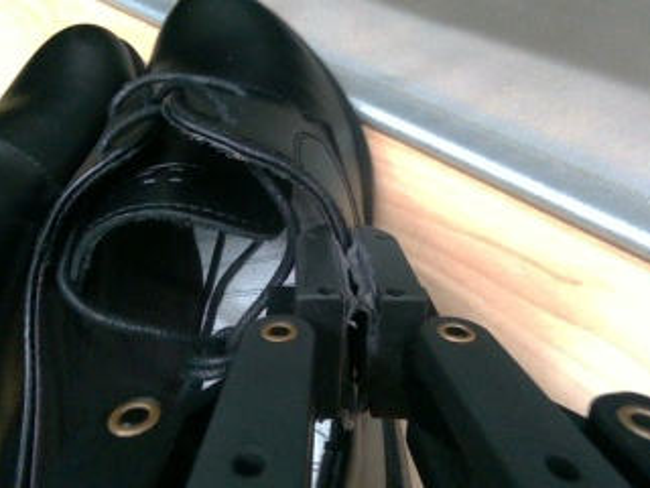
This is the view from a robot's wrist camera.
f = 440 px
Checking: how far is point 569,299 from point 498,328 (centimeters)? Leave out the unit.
3.0

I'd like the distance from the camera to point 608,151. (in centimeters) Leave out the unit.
20.3

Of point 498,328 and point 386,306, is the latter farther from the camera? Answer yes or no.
no

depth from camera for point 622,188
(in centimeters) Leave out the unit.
19.4

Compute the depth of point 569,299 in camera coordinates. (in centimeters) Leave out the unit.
17.9

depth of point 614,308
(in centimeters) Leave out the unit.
17.6

